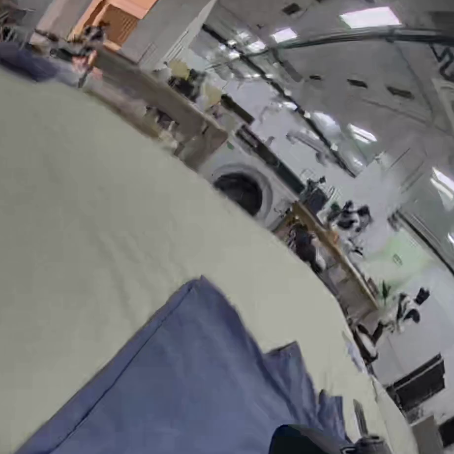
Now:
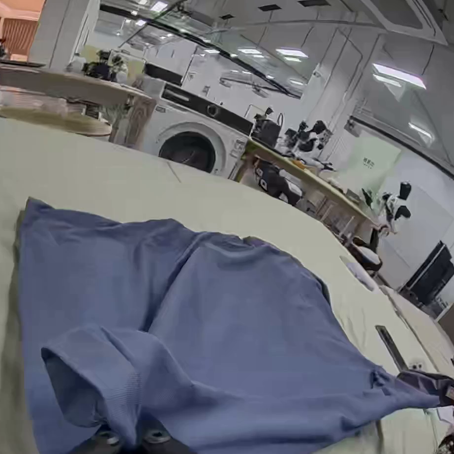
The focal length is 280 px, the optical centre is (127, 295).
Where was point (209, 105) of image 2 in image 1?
[272, 156]
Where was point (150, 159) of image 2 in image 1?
[206, 186]
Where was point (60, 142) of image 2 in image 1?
[137, 143]
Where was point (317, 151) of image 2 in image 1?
[353, 233]
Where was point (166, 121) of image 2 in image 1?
[229, 157]
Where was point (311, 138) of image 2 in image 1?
[352, 219]
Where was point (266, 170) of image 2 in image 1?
[300, 234]
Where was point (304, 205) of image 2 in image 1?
[324, 279]
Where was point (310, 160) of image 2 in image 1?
[344, 239]
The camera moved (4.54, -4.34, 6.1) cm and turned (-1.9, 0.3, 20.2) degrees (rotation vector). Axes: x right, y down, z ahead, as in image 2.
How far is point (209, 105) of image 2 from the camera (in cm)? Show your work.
Same point in image 1: (272, 156)
Lens distortion: too large to triangulate
Estimated depth: about 123.6 cm
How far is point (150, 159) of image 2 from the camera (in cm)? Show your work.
Same point in image 1: (206, 186)
Lens distortion: too large to triangulate
Estimated depth: about 86.6 cm
